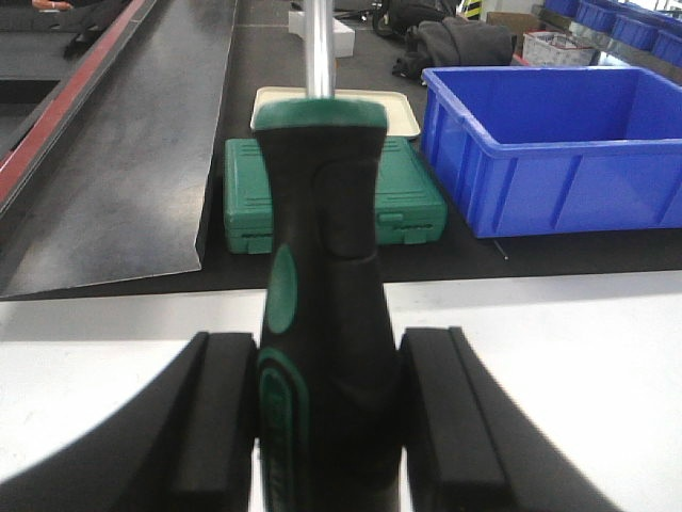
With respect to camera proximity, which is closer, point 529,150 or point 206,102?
point 529,150

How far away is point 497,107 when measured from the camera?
108.2 centimetres

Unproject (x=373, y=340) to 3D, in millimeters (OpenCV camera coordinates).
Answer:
(9, 21, 102)

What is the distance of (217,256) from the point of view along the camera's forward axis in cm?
80.5

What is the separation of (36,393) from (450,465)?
0.691m

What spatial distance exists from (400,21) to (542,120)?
3.003 feet

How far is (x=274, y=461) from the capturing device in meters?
0.104

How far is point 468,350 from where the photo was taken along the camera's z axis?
4.15 inches

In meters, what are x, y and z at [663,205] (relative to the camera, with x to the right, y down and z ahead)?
(0.551, -0.047, 0.874)

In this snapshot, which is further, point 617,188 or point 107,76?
point 107,76

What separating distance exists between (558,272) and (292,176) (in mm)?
858

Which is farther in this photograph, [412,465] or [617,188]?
[617,188]

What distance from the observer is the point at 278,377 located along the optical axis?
10.1 cm

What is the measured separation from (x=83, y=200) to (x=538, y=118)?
897mm

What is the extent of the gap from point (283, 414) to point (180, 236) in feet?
2.269

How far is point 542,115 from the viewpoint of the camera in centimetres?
110.8

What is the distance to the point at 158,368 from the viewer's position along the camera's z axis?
67.2 centimetres

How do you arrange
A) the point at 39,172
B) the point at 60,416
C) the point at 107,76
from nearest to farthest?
the point at 60,416
the point at 39,172
the point at 107,76

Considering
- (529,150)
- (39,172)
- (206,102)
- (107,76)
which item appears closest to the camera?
(529,150)

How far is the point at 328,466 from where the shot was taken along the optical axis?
0.101 meters

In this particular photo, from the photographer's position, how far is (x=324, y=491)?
4.02 inches

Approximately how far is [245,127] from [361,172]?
1.121 metres

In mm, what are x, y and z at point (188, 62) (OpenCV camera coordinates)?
(-387, -470, 1447)
